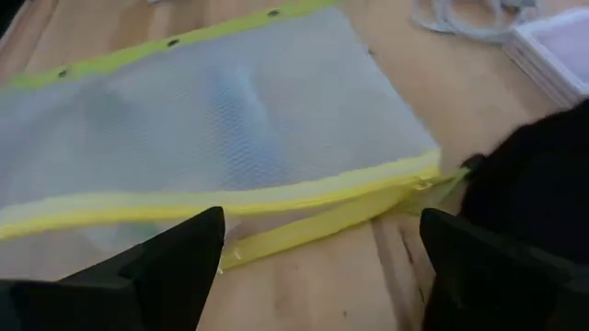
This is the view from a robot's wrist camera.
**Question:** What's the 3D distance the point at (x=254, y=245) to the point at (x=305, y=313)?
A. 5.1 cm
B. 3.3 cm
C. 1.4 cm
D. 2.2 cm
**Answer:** A. 5.1 cm

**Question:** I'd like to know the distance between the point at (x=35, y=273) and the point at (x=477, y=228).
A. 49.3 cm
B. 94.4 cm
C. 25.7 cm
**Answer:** C. 25.7 cm

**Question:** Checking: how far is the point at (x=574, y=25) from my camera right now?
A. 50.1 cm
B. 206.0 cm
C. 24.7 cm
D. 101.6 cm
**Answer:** C. 24.7 cm

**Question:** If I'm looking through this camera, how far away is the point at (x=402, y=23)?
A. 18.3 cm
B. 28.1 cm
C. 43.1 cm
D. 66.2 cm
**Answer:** B. 28.1 cm

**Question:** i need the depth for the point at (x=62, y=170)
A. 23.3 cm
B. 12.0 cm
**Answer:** A. 23.3 cm

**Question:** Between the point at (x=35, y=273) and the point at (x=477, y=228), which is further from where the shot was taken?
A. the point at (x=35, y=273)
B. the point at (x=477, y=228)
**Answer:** A. the point at (x=35, y=273)

